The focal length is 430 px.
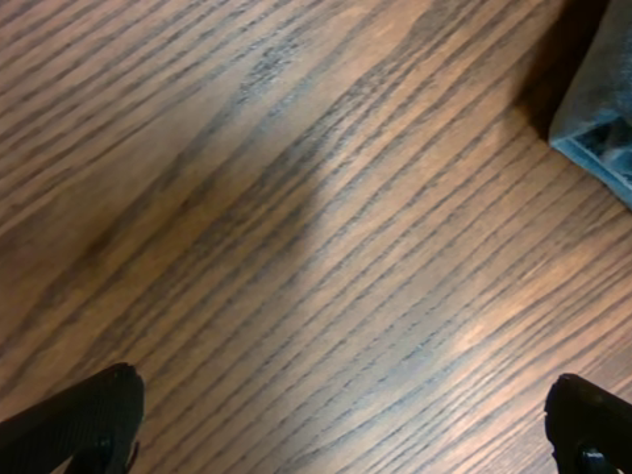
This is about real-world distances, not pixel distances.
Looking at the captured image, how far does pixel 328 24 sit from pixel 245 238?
0.236 feet

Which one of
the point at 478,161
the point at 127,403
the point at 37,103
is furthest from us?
the point at 478,161

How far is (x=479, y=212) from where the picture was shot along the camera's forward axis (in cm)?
15.0

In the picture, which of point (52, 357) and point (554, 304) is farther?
point (554, 304)

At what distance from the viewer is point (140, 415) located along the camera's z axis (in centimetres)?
9.9

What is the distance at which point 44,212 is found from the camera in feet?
0.43

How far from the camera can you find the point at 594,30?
5.67 inches

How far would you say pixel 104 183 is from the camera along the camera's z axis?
13.1 cm

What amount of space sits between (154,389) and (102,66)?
0.10 meters

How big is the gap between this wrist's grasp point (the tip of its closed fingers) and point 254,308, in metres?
0.06

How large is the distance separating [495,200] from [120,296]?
0.13 m

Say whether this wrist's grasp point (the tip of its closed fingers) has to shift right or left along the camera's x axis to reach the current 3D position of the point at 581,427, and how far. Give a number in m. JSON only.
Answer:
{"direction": "right", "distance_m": 0.045}

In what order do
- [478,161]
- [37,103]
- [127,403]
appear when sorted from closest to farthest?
1. [127,403]
2. [37,103]
3. [478,161]

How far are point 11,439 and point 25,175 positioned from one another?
88 mm

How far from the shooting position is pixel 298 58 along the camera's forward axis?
0.435 ft

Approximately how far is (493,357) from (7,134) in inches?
6.95

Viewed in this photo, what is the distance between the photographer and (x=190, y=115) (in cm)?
13.1

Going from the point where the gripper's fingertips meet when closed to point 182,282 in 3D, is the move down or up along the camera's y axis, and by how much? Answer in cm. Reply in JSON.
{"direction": "up", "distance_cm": 2.0}

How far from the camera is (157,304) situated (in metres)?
0.14

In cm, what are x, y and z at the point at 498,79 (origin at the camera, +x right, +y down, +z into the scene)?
(6.3, -5.4, 14.2)

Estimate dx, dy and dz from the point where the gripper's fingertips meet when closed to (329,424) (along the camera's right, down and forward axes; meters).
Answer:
(-0.001, 0.035, 0.061)

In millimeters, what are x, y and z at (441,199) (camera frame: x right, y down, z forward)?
(44, -13, 147)

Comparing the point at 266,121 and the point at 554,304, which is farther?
the point at 554,304

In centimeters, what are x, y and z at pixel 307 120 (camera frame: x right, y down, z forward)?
(-0.2, -3.7, 13.6)

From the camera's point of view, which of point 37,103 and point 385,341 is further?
point 385,341

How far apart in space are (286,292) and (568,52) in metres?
0.13

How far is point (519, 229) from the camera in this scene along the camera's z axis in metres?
0.15
